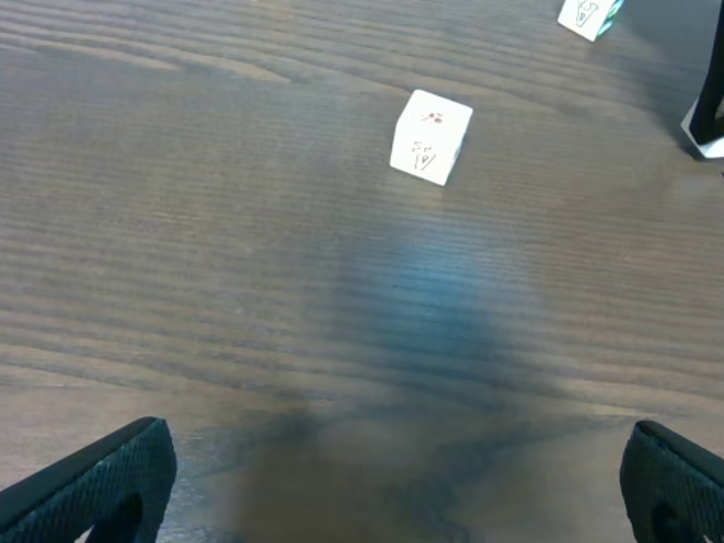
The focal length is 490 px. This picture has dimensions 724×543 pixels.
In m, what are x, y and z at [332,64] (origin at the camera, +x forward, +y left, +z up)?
(0.293, 0.017, 0.123)

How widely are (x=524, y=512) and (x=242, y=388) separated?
0.375ft

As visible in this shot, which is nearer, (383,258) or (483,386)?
(483,386)

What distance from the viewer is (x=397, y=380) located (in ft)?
0.643

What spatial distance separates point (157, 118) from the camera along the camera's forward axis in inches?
10.19

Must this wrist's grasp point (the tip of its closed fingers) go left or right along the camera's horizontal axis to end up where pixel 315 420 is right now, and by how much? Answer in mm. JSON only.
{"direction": "left", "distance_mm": 23}

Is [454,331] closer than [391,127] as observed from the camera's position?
Yes

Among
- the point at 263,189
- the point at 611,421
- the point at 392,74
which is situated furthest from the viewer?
the point at 392,74

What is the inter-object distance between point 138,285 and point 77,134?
0.096 meters

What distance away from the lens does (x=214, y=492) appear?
6.76 inches

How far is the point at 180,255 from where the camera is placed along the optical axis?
8.59 inches

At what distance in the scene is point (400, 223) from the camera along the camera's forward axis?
0.235 meters

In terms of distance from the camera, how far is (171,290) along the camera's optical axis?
0.209 meters

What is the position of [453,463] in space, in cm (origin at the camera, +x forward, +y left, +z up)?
(18.1, -3.4, -7.2)

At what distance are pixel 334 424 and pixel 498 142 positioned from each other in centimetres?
17.7

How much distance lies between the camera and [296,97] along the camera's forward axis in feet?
0.903

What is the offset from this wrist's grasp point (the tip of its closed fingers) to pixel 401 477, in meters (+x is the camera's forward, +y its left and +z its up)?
(0.082, -0.009, -0.041)

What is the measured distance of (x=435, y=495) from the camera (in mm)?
175

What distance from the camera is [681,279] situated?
0.756 ft

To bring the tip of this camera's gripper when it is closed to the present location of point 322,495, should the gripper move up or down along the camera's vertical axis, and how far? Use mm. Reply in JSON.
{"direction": "down", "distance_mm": 45}

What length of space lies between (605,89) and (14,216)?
33.1cm

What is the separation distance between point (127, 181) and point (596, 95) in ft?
0.897

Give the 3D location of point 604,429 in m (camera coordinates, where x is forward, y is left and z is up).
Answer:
(0.191, -0.098, -0.064)

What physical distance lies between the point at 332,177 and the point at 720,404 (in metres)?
0.204

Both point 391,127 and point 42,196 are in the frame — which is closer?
point 42,196

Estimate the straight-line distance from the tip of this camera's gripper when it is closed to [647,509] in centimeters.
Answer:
4.8

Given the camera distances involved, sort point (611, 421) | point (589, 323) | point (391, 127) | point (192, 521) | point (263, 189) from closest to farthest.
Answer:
1. point (192, 521)
2. point (611, 421)
3. point (589, 323)
4. point (263, 189)
5. point (391, 127)
